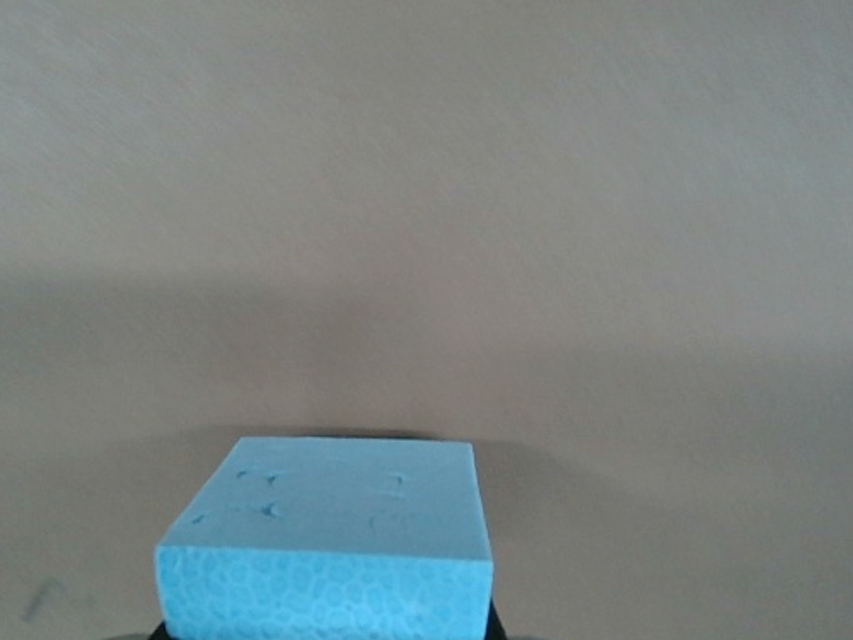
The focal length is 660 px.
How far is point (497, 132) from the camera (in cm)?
17.1
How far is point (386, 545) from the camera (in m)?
0.122
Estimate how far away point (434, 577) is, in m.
0.119
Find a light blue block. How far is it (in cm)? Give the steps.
Position in the image: (326, 572)
Edges: (162, 608), (487, 608)
Apparent span = 487 − 162 = 325 px
Real span ≈ 6.0 cm
Depth = focal length × real span / apparent span = 660 × 6.0 / 325 = 12.2 cm
